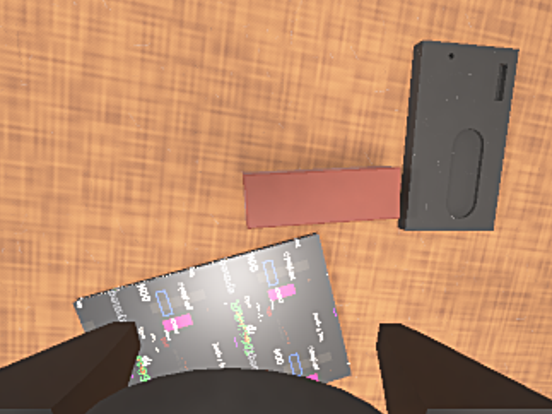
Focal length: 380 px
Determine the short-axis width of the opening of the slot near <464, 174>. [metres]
0.030 m
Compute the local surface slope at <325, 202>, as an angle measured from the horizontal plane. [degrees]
0 degrees
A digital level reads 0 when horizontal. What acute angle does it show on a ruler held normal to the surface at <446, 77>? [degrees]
90 degrees
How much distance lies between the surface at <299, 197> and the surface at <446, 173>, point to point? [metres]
0.140 m
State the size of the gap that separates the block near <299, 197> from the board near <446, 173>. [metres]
0.018 m
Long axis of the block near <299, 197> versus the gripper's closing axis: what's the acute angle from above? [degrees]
3 degrees
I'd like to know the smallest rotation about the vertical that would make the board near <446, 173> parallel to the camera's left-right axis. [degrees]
88 degrees
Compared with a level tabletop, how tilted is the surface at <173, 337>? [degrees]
0 degrees
